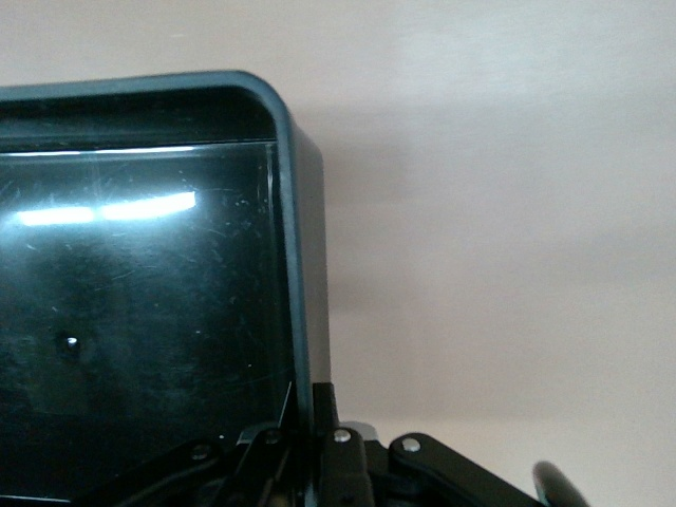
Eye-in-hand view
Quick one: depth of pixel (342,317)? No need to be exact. approximately 33 cm
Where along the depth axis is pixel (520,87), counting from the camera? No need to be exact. approximately 27 cm
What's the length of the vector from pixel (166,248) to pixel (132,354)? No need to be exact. approximately 7 cm
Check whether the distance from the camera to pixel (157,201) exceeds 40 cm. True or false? false
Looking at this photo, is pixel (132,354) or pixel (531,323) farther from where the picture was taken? pixel (531,323)
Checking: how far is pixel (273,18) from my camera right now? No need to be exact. approximately 27 cm
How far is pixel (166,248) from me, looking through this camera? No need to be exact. approximately 21 cm
